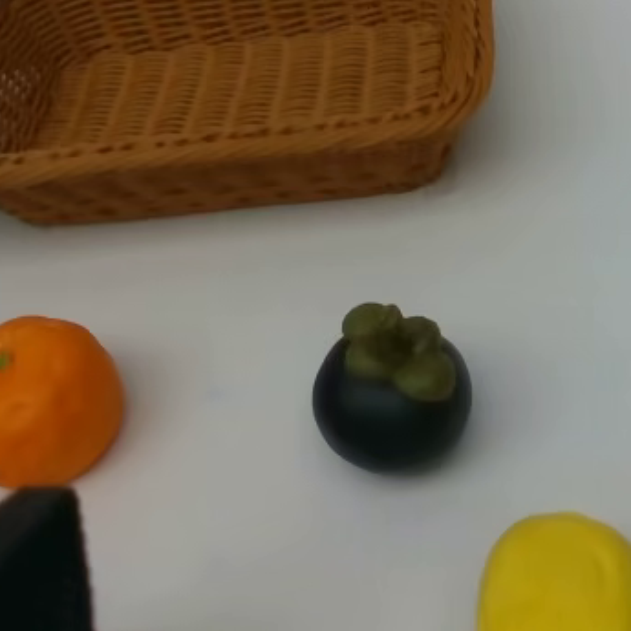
[request] If I flick the lemon sideways toward whichever left-or-right border of the image is farthest, does it go right or left?
[reply] left
[request] If the camera pans steadily, which direction, right or left, keeps the lemon in view the longest?
[reply] right
[request] Which direction, right or left, would a camera pan that heads away from the orange at 30,399?
[reply] right
[request] If a sheet were pulled sideways across the picture so it covered the mangosteen before the orange at 30,399, which side would it come from, left or right?
[reply] right
